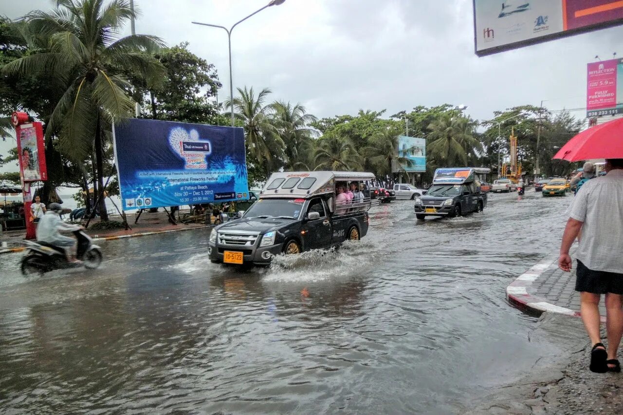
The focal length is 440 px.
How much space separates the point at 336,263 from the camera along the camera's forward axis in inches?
386

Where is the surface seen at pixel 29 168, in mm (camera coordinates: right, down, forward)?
(-10128, -1418, 15773)

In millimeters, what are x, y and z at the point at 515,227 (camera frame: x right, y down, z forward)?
(7360, 739, 15844)

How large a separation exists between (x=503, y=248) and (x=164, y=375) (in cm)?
974

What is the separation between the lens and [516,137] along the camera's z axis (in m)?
55.9

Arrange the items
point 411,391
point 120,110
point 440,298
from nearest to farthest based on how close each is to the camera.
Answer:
point 411,391 < point 440,298 < point 120,110

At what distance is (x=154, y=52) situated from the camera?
1880 centimetres

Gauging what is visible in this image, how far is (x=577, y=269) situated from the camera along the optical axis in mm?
3936

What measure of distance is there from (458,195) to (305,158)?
72.9 ft

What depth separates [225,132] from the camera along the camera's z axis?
2273 centimetres

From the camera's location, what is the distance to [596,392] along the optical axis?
11.0ft

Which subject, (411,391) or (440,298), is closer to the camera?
(411,391)

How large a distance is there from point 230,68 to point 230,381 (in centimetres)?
2188

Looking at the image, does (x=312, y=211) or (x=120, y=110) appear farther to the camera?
(x=120, y=110)

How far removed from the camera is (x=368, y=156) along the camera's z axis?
48031mm

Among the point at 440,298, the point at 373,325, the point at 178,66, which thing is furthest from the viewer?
the point at 178,66

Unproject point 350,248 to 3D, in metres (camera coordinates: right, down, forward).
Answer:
(1.05, 1.09, 11.74)

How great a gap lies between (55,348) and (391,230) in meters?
12.6

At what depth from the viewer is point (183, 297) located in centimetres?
715

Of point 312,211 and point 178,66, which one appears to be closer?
point 312,211

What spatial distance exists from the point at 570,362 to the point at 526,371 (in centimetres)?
42

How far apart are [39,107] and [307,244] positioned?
18.0 m

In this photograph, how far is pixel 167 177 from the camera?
20031 mm
